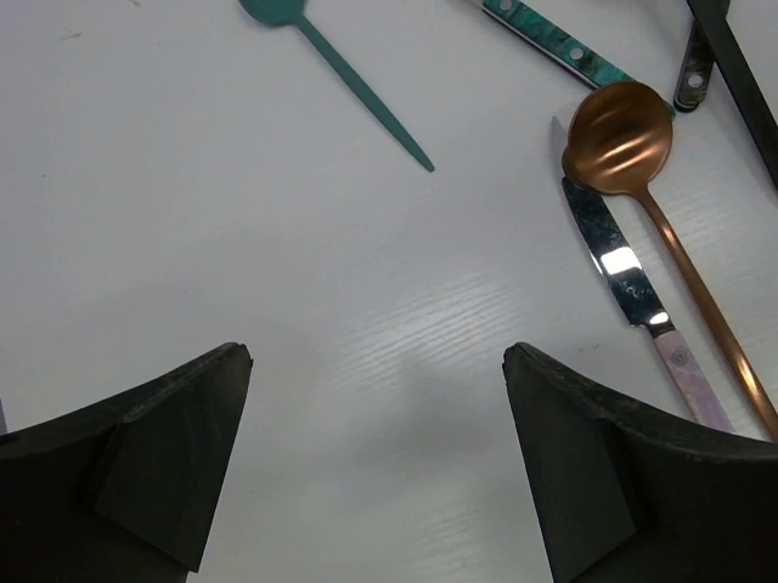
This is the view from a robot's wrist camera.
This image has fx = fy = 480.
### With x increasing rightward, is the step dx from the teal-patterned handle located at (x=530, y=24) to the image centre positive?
no

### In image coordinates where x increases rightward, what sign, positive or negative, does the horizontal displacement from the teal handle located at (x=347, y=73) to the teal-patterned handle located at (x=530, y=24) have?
positive

